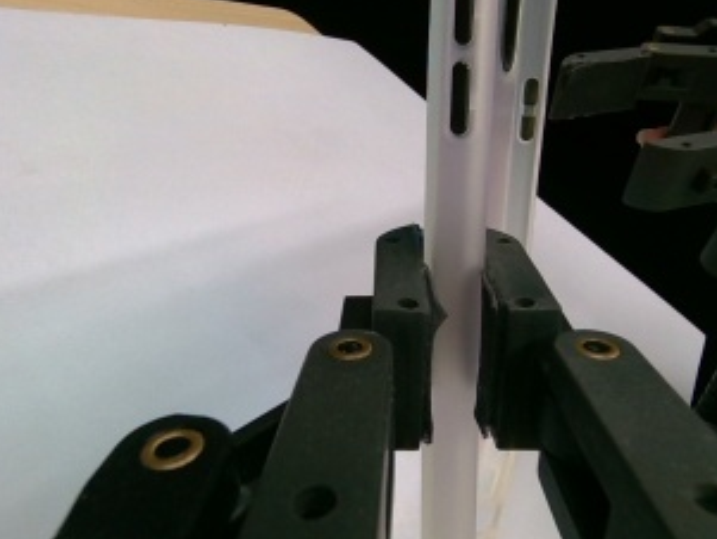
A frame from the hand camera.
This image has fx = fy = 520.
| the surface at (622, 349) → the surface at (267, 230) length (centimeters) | 25 |
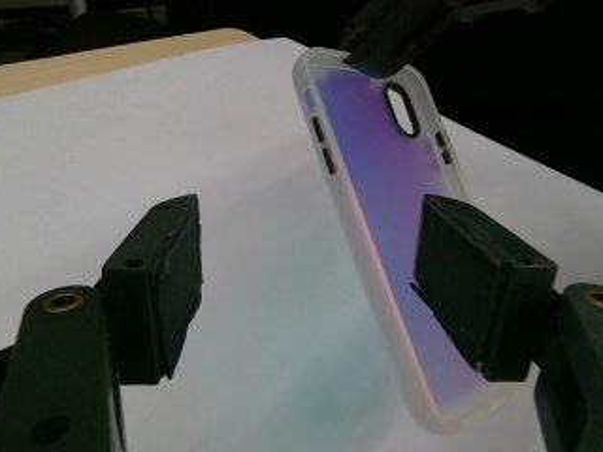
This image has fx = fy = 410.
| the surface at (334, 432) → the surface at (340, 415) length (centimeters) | 1 |
